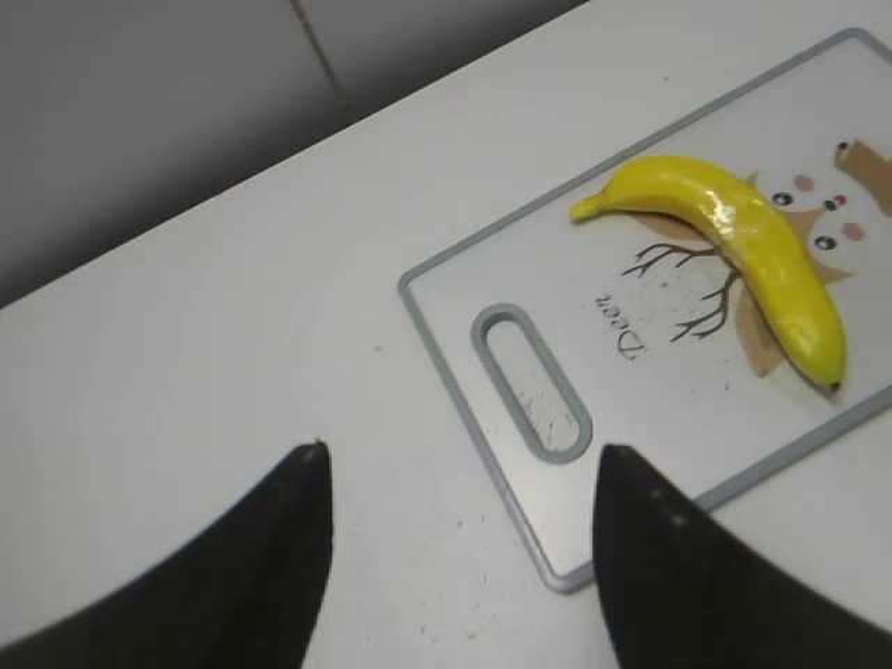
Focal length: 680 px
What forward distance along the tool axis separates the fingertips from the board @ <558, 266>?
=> 0.345 m
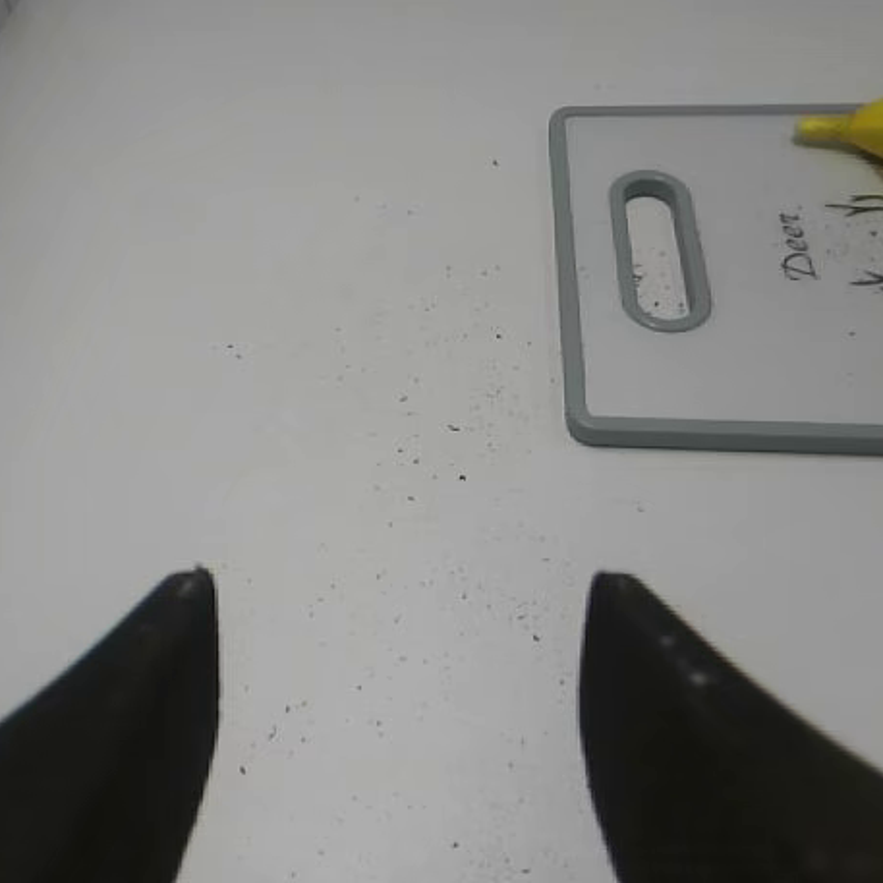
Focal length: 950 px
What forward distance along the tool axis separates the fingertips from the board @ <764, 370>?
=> 0.281 m
